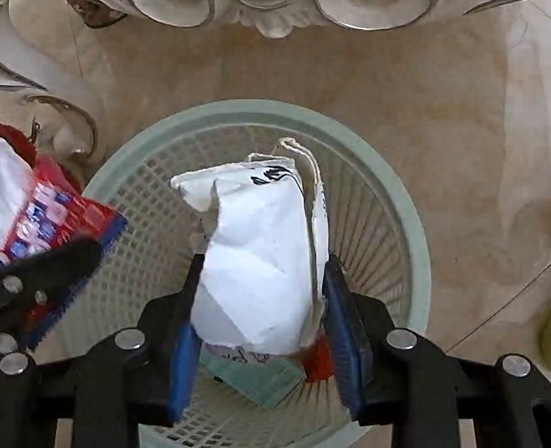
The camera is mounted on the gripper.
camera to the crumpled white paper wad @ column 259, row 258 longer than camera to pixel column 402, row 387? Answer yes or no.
Yes.
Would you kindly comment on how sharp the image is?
Slightly soft, but clear enough.
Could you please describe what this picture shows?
A gripper with dark fingers is holding a crumpled white paper item over a pale green slatted basket on a beige tiled floor, with a red and blue packet at the left and ornate pale furniture at the top.
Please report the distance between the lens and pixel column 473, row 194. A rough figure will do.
~438 millimetres.
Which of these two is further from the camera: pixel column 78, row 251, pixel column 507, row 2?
Pixel column 507, row 2.
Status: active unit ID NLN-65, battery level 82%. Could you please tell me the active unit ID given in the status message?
The active unit ID is NLN-65.
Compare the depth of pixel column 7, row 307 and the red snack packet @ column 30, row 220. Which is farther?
The red snack packet @ column 30, row 220.
